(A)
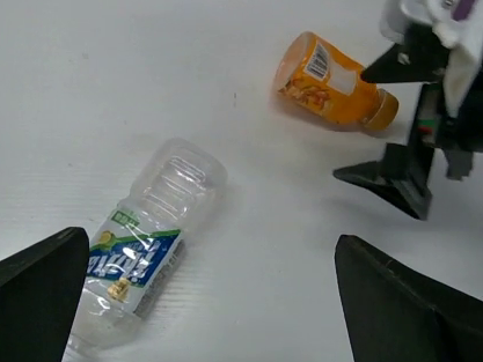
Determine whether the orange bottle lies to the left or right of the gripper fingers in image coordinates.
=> Right.
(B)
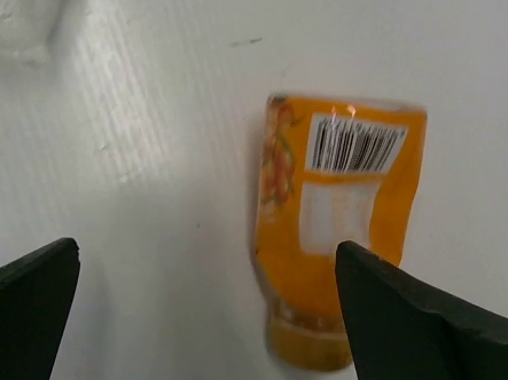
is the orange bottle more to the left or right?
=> Right.
